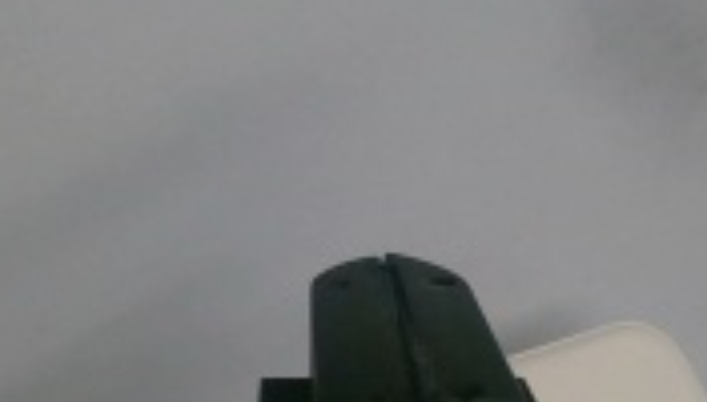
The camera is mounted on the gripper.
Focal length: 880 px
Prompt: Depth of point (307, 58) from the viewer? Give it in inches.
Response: 9.9 in

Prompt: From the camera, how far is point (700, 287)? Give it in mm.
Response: 237 mm

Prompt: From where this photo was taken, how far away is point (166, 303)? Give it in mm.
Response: 205 mm

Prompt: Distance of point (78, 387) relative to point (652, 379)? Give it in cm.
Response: 12.5 cm

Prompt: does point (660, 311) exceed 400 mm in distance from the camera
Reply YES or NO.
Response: NO

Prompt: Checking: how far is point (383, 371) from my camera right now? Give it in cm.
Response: 8.4 cm

